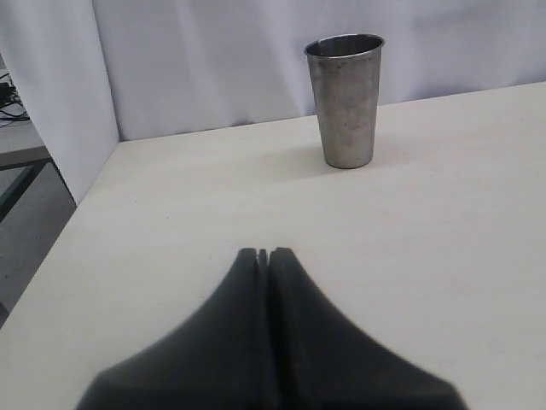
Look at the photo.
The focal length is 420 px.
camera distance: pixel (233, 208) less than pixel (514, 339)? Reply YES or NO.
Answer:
NO
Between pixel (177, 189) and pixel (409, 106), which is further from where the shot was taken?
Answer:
Pixel (409, 106).
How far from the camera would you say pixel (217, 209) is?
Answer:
That's 0.493 meters.
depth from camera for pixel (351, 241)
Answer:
Pixel (351, 241) sits about 0.409 meters away.
